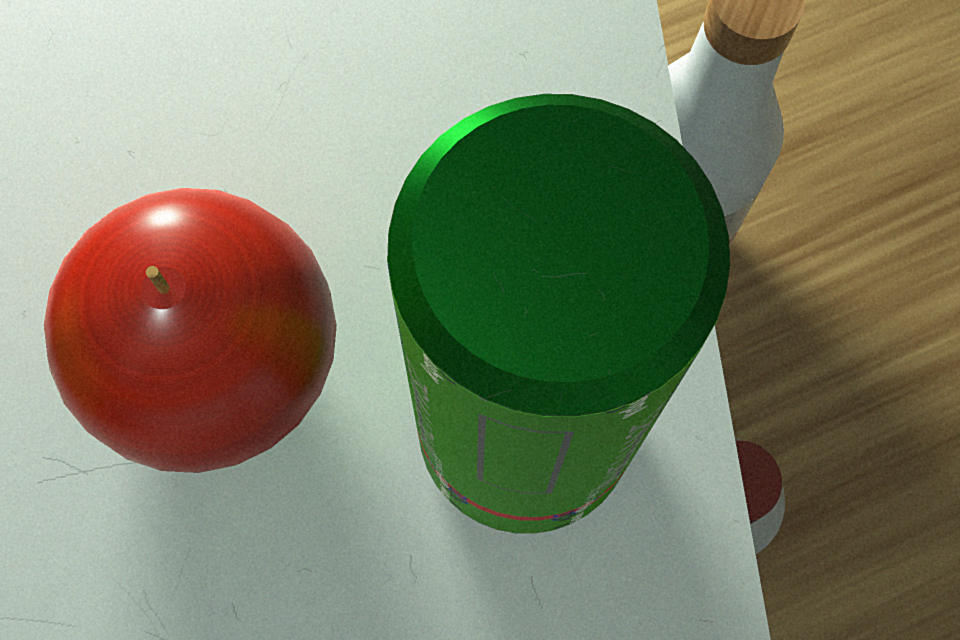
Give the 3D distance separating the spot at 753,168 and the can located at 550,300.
Roughly 0.314 meters.
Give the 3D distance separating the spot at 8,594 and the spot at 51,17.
Roughly 0.158 meters.
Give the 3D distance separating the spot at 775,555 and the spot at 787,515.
Roughly 0.020 meters.
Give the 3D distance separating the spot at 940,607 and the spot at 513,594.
Roughly 0.345 meters.
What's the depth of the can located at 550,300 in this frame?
Roughly 0.189 meters.
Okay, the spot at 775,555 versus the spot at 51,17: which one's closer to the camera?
The spot at 51,17.
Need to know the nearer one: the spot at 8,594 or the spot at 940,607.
The spot at 8,594.
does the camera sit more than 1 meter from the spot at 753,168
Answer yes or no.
No.
